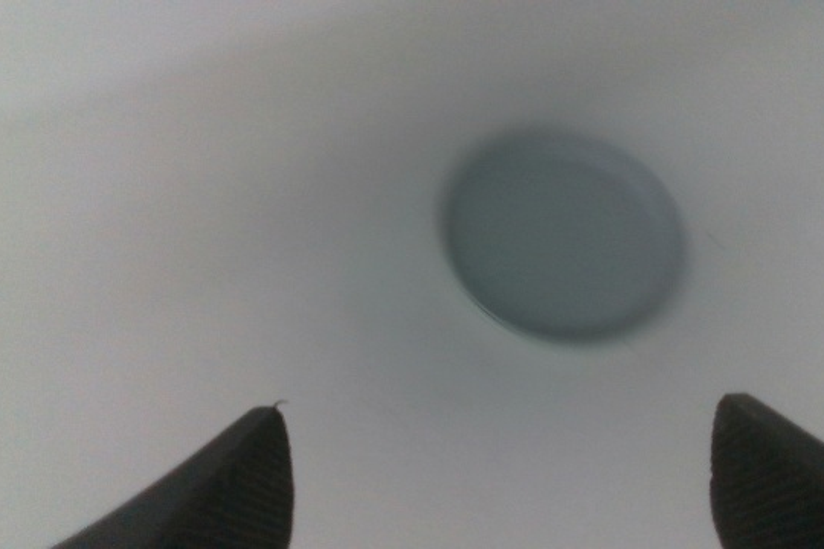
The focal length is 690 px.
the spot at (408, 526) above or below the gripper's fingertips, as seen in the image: Below.
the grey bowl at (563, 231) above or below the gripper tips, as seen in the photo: Above.
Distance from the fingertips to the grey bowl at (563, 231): 42 cm.
